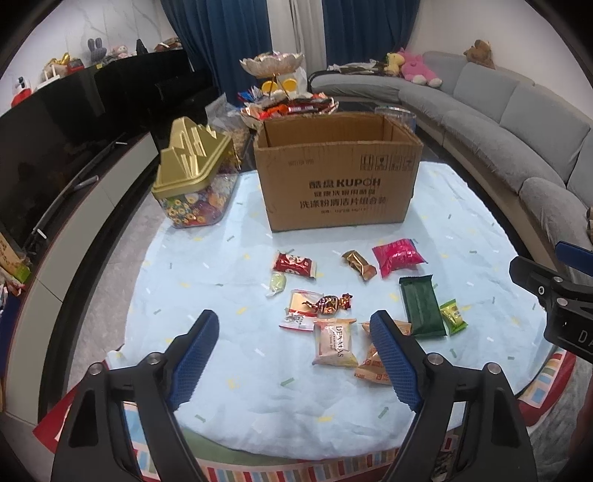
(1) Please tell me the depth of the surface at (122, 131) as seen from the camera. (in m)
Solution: 1.231 metres
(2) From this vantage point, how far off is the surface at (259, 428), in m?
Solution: 0.192 metres
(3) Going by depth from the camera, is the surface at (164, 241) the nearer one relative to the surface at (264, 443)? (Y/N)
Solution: N
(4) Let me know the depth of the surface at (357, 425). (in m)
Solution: 0.184 metres
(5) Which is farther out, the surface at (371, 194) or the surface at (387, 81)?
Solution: The surface at (387, 81)
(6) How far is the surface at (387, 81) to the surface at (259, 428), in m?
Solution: 2.296 metres
